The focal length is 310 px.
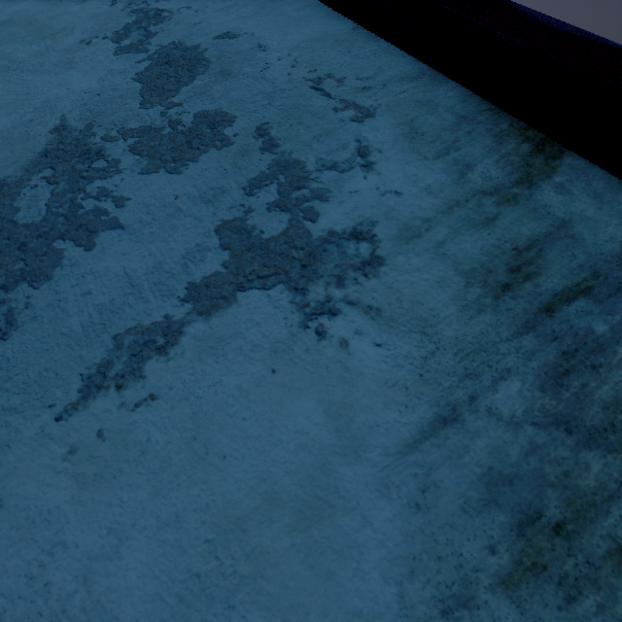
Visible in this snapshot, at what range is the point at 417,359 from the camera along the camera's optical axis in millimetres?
519

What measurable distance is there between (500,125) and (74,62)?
137 centimetres

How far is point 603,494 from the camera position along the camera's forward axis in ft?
1.37

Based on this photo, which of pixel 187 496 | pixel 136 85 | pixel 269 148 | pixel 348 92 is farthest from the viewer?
pixel 136 85

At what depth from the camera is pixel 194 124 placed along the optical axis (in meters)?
0.86

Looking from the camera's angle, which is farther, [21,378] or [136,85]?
[136,85]

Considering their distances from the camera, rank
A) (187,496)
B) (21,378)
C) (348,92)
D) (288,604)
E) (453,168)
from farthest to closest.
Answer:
(348,92) > (453,168) > (21,378) > (187,496) > (288,604)

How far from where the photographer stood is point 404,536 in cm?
41

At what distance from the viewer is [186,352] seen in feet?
1.81

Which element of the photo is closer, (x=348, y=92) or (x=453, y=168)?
(x=453, y=168)

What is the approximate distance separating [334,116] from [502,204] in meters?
0.49

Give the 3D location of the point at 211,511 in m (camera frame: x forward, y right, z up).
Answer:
(0.44, -0.14, -0.28)

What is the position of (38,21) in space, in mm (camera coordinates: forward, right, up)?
(1245, -1091, 1158)

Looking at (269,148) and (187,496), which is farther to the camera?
(269,148)

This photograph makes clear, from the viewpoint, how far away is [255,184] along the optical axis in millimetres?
736

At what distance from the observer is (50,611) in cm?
40

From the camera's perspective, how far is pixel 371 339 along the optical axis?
1.77 feet

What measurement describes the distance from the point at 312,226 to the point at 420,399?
15.8 inches

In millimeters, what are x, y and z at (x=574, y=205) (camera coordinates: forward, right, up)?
(642, 545, 218)

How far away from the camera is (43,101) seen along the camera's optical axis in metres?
0.97

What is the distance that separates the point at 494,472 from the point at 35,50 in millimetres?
1862

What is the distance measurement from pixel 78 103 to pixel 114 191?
0.46 m

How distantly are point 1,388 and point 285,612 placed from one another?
59cm
